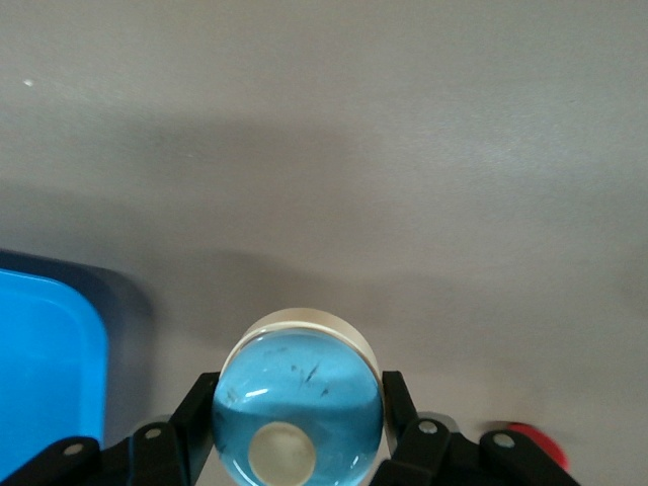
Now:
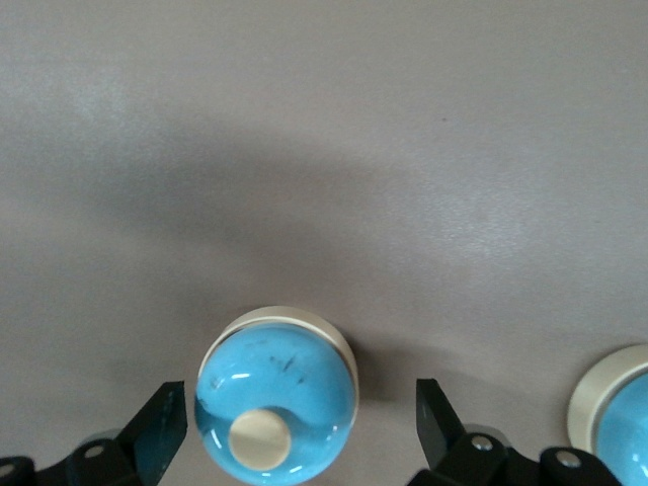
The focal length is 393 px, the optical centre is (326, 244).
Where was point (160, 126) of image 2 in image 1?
[373, 142]
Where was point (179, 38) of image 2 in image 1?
[379, 78]
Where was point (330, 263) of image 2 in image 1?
[501, 215]
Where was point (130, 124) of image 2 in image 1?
[351, 145]
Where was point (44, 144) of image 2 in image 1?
[292, 170]
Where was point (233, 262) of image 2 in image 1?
[435, 226]
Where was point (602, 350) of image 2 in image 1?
out of view
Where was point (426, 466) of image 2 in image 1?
on the gripper
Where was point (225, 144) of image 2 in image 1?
[420, 147]
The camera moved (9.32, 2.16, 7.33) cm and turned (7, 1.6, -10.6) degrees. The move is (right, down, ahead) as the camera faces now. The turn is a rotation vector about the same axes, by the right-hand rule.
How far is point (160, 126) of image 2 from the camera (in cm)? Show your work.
Match in image 1: (373, 142)
Lens distortion: small
Corrected for the turn = (373, 142) rotated by (-7, -1.6, 10.6) degrees = (374, 201)
Shift in x = 374 - 160 = 214 px
Pixels from centre = 374 - 326 = 48 px
Depth = (focal length * move right - pixels from centre * move ahead) / shift = (393 * 9.32 - 48 * 7.33) / 214 = (3662.76 - 351.84) / 214 = 3310.92 / 214 = 15.5 cm
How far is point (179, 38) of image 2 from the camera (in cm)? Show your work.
Match in image 1: (379, 78)
Lens distortion: small
Corrected for the turn = (379, 78) rotated by (-7, -1.6, 10.6) degrees = (390, 143)
Shift in x = 390 - 179 = 211 px
Pixels from centre = 390 - 326 = 64 px
Depth = (focal length * move right - pixels from centre * move ahead) / shift = (393 * 9.32 - 64 * 7.33) / 211 = (3662.76 - 469.12) / 211 = 3193.64 / 211 = 15.1 cm
